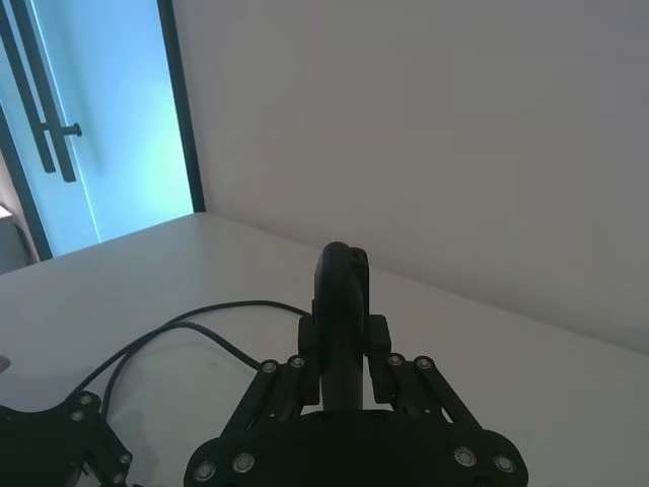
Input: What is the depth value of the surface at column 360, row 340 in cm?
Output: 15.8 cm
Input: Need the closer of the surface at column 469, row 20 and the glazed door at column 112, row 133 to the camera.
Output: the surface at column 469, row 20
Input: The surface at column 482, row 262 — depth in cm?
Output: 46.0 cm
Input: How far do you reckon the glazed door at column 112, row 133 is from the surface at column 69, row 180 in cm?
Output: 36.3 cm
Input: Estimate the distance between the camera and the surface at column 69, row 180. Answer in cm.
Output: 127.3 cm
Input: Give the depth of the surface at column 544, row 269 relative to the camera. Answer in cm.
Output: 41.6 cm
Input: Hey, which is nearer the camera, the surface at column 302, row 194 or the surface at column 455, row 96?
Output: the surface at column 455, row 96
Input: what's the real distance the surface at column 302, row 194 to the surface at column 455, row 96
Answer in cm.
Output: 28.1 cm
